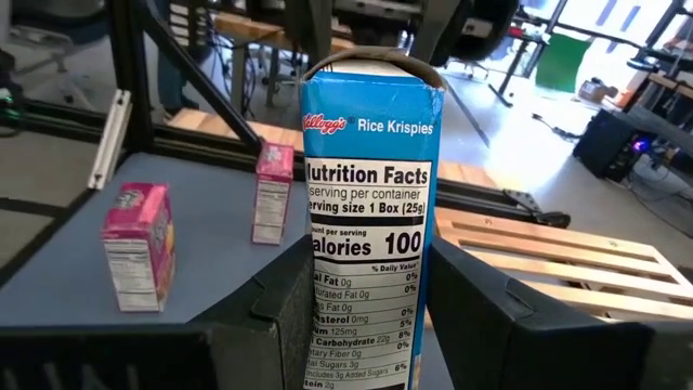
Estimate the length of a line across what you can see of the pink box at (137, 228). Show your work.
Actual span: about 13.4 cm
Endpoints: (135, 183), (141, 311)
Span in pixels = sqrt((141 - 135)^2 + (311 - 183)^2) = 128 px
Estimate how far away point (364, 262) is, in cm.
9.1
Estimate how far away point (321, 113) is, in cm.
8.3
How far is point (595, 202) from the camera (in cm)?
265.6
